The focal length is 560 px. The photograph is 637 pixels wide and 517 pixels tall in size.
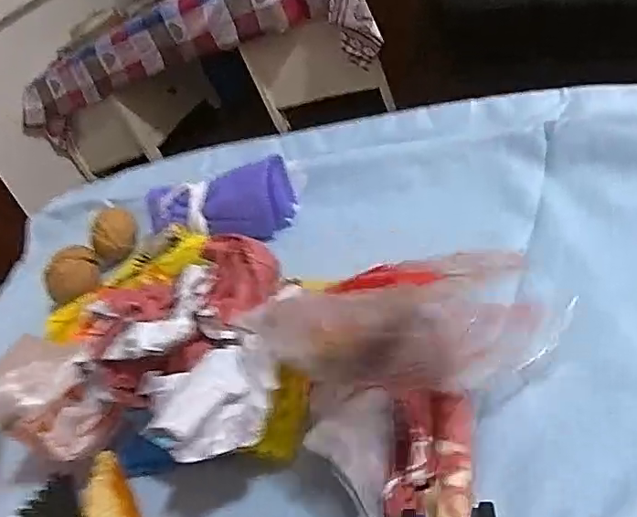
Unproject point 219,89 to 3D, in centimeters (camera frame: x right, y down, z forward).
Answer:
(-41.1, -67.8, 216.8)

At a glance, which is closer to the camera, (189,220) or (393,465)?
(393,465)

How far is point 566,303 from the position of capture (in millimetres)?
180

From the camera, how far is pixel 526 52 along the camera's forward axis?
1.165 m

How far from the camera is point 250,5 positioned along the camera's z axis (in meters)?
1.371

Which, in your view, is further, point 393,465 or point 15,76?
point 15,76

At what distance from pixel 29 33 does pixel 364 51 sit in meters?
1.380

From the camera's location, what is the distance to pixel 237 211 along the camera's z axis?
11.03 inches

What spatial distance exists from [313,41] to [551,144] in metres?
1.325

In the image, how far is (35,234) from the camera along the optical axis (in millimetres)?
429

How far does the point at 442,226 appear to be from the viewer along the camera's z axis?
236 millimetres

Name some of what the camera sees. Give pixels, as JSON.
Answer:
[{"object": "clear plastic wrapper", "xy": [406, 333]}]

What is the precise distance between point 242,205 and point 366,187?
0.201 ft

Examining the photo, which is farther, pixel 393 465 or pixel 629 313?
pixel 629 313

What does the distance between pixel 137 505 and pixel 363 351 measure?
9.9cm

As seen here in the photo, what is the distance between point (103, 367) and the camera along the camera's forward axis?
168 mm

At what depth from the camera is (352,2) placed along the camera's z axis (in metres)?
1.254

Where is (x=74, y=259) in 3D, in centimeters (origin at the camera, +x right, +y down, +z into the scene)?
(-14.9, -0.6, 32.2)
